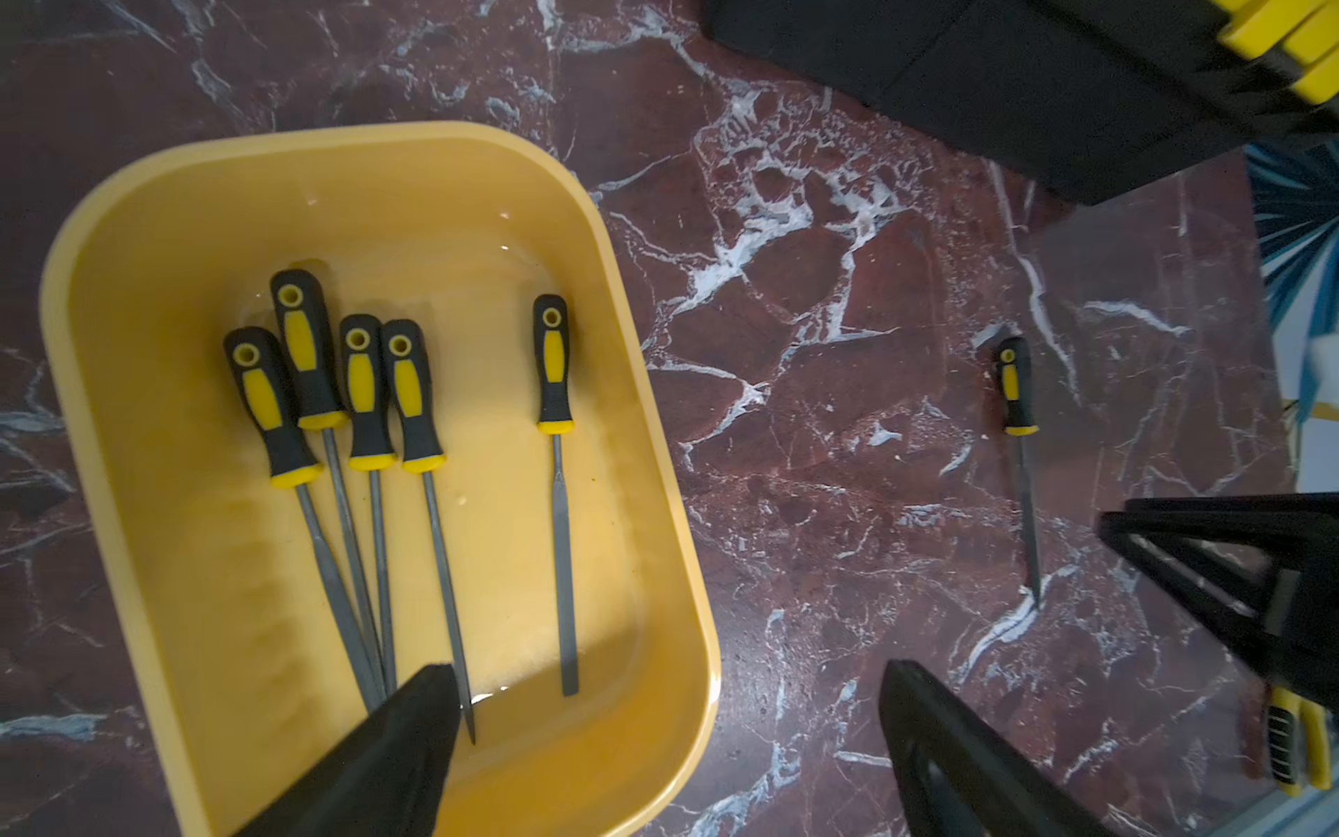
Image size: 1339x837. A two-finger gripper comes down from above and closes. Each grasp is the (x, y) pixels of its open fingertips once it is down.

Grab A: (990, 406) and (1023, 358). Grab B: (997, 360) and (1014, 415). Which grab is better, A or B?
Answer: A

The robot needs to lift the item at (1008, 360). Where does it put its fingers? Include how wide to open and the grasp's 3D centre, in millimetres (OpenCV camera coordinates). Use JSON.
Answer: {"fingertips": [[975, 409], [1042, 422]], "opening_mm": 62, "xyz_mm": [234, -1, 322]}

